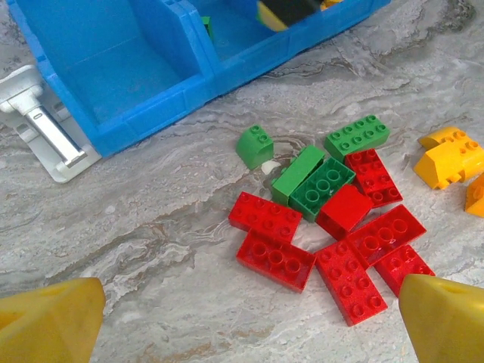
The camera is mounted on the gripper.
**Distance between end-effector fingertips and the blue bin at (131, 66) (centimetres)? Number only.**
43.9

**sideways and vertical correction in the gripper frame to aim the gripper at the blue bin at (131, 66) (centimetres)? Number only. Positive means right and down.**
(-17.6, -3.8)

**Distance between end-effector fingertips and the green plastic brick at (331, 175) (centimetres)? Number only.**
23.1

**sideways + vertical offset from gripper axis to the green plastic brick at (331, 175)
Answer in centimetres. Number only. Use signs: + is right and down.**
(8.4, 5.3)

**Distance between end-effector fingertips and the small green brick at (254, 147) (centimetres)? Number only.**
23.5

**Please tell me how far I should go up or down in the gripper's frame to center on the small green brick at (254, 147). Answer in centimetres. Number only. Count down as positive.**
3.2

